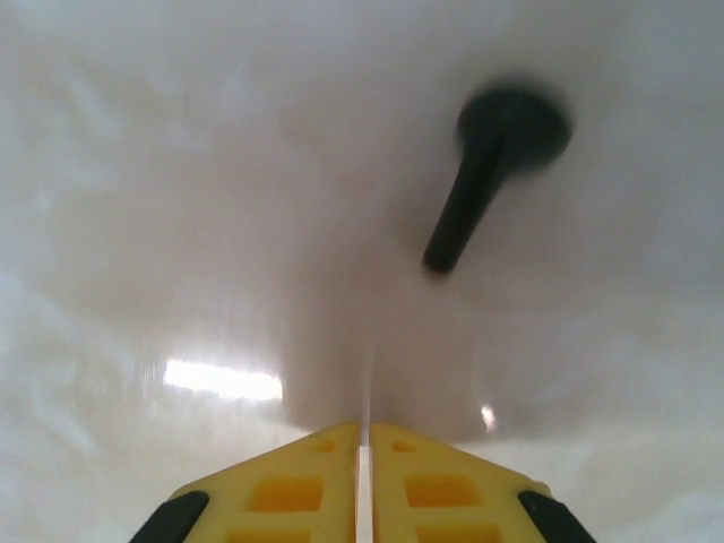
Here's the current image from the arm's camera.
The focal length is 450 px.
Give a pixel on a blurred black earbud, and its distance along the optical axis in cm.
<476, 180>, 7.2 cm
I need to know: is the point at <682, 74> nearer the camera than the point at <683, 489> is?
Yep.
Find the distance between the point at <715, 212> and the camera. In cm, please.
Maybe 7.4 cm.
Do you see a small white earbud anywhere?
Nope.
